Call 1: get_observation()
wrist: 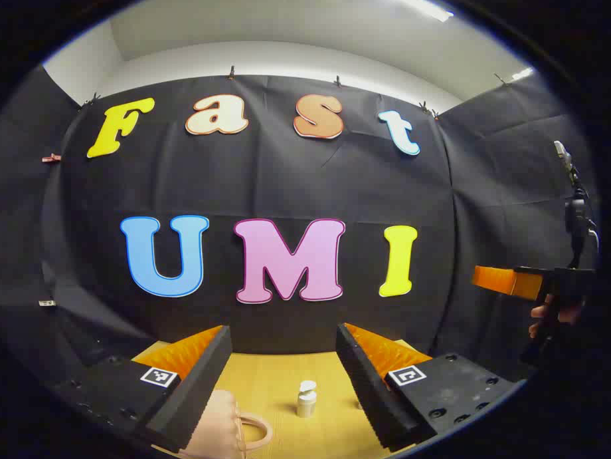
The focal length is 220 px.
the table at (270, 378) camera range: 22 inches
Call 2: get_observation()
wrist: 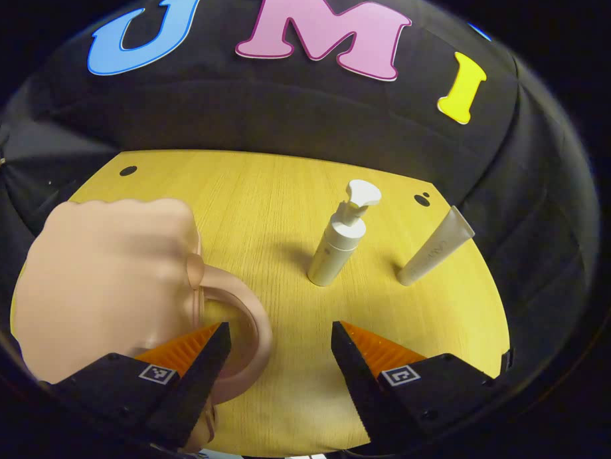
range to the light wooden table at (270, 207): 17 inches
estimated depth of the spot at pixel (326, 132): 19 inches
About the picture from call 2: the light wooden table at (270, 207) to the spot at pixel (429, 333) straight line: 16 inches
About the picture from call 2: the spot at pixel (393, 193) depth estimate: 22 inches
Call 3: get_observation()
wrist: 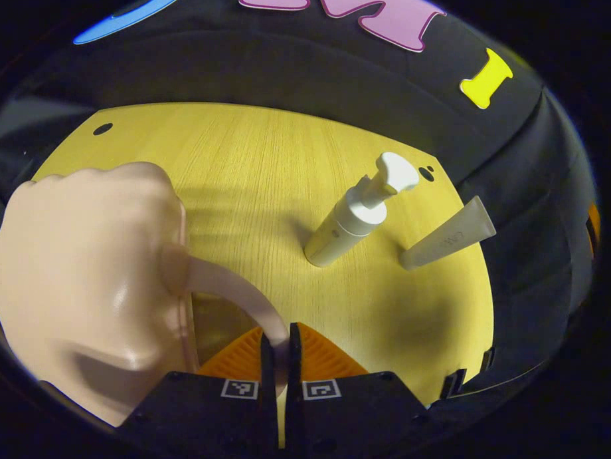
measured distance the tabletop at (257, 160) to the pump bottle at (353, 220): 10 inches
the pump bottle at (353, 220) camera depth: 8 inches
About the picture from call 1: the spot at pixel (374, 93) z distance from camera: 31 inches
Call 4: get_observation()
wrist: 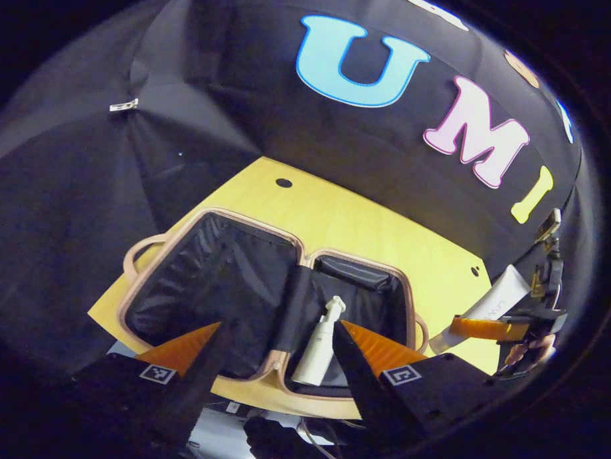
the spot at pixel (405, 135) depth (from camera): 19 inches
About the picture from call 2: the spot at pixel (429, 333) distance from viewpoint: 12 inches
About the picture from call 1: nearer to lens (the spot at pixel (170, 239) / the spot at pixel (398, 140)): The spot at pixel (170, 239)
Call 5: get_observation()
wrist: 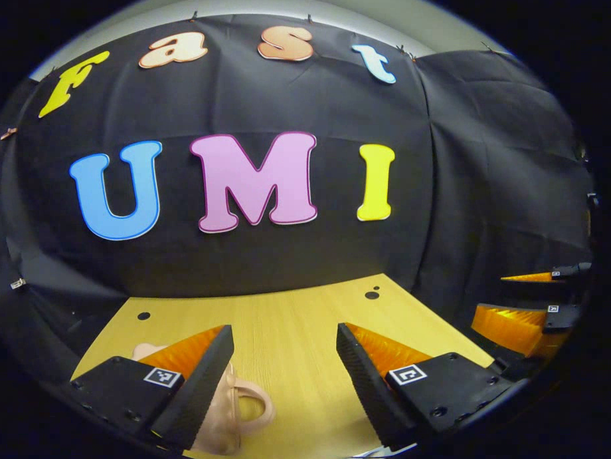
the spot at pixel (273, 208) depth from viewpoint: 24 inches
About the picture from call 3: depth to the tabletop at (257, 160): 14 inches
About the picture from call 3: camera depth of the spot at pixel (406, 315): 12 inches
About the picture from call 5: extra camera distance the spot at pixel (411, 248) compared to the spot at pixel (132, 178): 16 inches
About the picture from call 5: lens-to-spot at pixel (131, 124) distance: 15 inches
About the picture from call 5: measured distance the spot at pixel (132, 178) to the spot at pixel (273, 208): 17 inches
